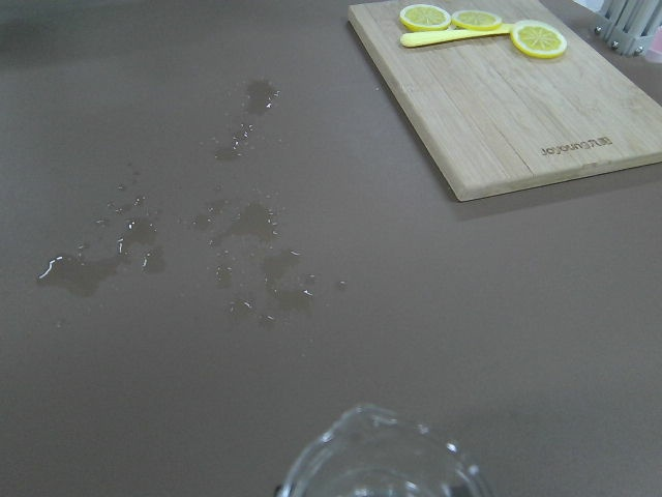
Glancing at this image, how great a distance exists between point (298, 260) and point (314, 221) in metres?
0.041

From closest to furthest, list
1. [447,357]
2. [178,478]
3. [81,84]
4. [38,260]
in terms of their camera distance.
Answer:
1. [178,478]
2. [447,357]
3. [38,260]
4. [81,84]

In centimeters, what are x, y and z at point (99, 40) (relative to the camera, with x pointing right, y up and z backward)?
(-26.9, 23.9, -55.3)

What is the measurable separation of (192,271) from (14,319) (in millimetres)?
120

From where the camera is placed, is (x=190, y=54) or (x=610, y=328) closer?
(x=610, y=328)

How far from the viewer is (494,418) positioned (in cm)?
28.9

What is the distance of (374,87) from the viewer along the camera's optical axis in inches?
19.86

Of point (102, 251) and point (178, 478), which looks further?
point (102, 251)

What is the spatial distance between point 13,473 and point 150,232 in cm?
18.0

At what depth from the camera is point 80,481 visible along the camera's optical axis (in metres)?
0.262

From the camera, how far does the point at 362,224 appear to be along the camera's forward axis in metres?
0.384

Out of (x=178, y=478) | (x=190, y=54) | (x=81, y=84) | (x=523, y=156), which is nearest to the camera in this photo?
(x=178, y=478)

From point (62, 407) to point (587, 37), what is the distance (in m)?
0.639

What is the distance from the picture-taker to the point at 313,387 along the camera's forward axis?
298mm

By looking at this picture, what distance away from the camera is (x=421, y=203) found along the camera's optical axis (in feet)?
1.310

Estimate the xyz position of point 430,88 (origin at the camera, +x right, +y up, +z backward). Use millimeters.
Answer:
(98, 157, -475)

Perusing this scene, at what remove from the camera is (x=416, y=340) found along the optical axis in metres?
0.320

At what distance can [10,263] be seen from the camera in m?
0.353

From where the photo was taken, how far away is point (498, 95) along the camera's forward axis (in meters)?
0.469

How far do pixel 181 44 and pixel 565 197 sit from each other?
0.443 metres

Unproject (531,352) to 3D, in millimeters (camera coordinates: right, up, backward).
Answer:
(132, -70, -317)

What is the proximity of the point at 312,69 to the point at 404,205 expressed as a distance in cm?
21.8

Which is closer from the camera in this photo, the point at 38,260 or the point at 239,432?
the point at 239,432
